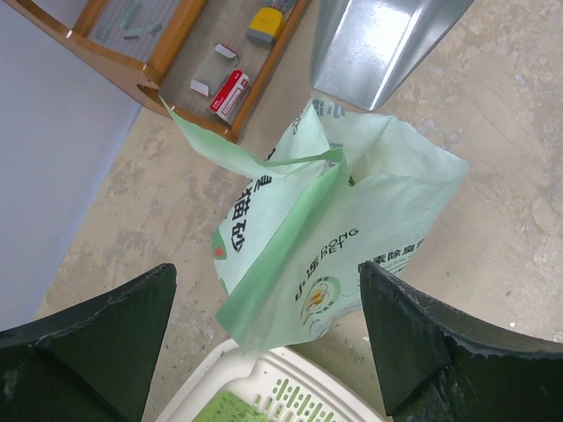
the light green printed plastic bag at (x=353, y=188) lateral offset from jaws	5.0 cm right.
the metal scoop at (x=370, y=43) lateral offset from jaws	6.5 cm right.
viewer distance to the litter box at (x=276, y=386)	35.1 cm.
